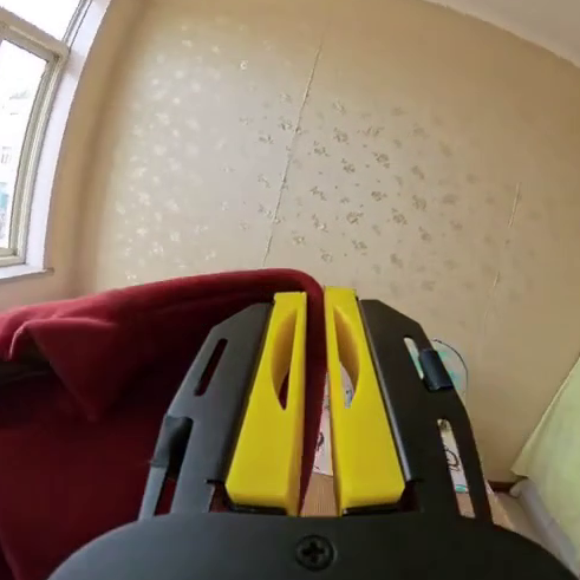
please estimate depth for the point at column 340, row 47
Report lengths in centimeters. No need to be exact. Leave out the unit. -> 140
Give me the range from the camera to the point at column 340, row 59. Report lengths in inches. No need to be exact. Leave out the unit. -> 56
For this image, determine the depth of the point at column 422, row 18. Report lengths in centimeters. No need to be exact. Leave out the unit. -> 128
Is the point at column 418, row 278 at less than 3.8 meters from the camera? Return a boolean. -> true
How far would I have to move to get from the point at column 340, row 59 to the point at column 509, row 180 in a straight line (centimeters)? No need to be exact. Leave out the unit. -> 103
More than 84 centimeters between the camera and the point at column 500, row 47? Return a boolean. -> true
